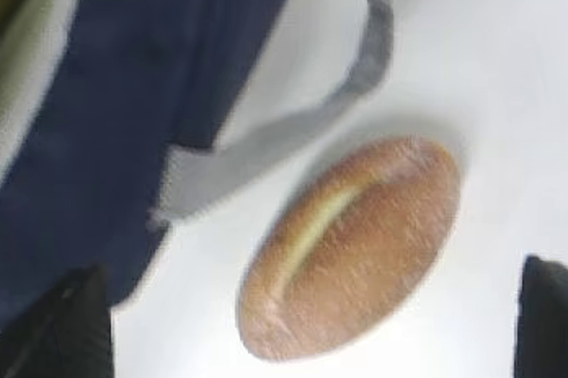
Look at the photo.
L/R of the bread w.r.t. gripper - Right.
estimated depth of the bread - 306 mm.
